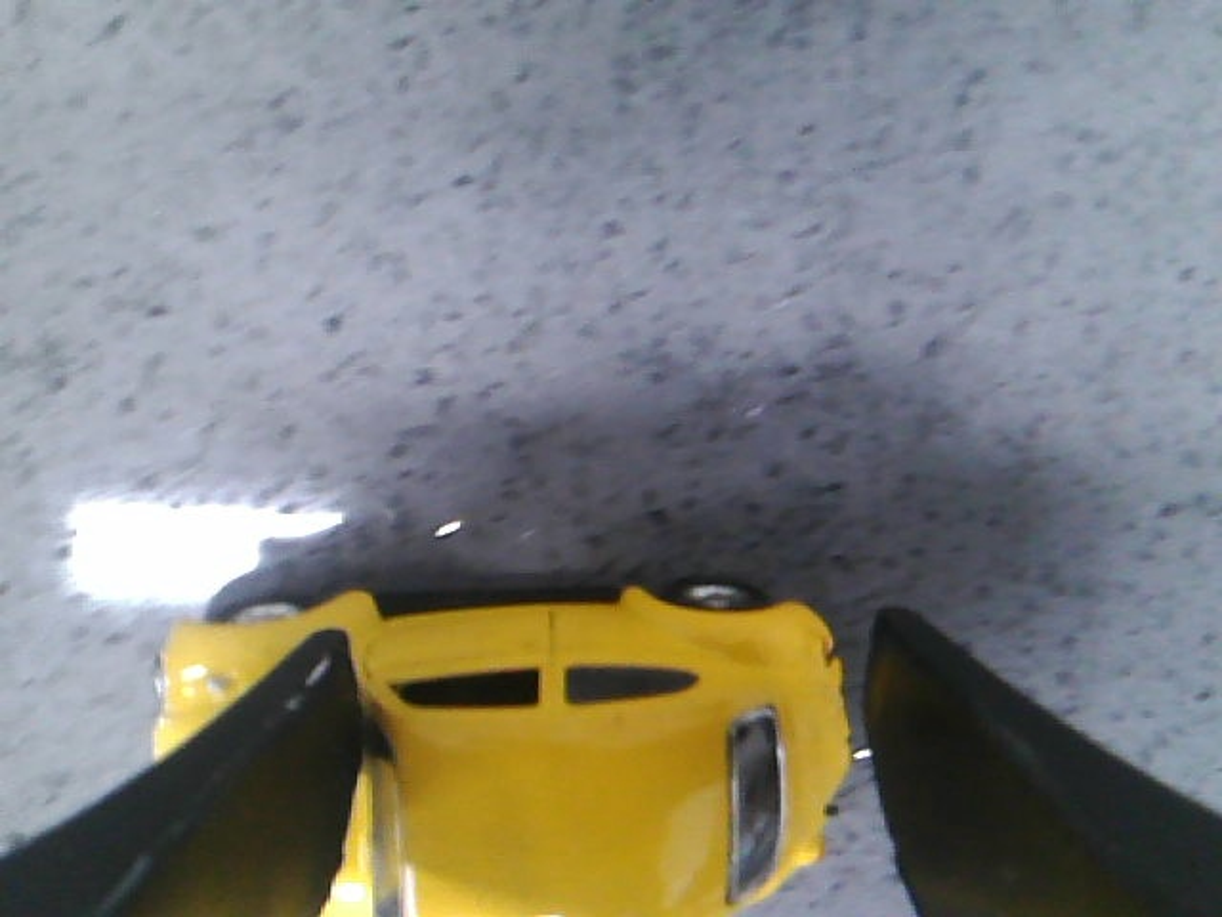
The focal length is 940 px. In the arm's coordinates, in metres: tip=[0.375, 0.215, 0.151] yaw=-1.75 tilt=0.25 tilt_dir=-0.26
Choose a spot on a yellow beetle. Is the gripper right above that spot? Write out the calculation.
Yellow beetle: pixel (634, 753)
Going straight down, the gripper lands at: (629, 694)
Offset right in the picture: about 0.001 m
Offset up in the picture: about -0.005 m
Picture right, in the arm's axes = (cos(yaw), sin(yaw)) = (cos(-1.75), sin(-1.75)) = (-0.178, -0.984)
Picture up, in the arm's axes = (-sin(yaw), cos(yaw)) = (0.984, -0.178)
Move = offset right * picture right + offset up * picture up = 0.001 * (-0.178, -0.984) + (-0.005) * (0.984, -0.178) = (-0.005, 0.000) m
Goal = tip + move = (0.375, 0.215) + (-0.005, 0.000) = (0.370, 0.215) m
Length of the move = sqrt((-0.005)^2 + 0.000^2) = 0.005 m
Lined up (within 0.02 m)? 0.005 < 0.02, so yes
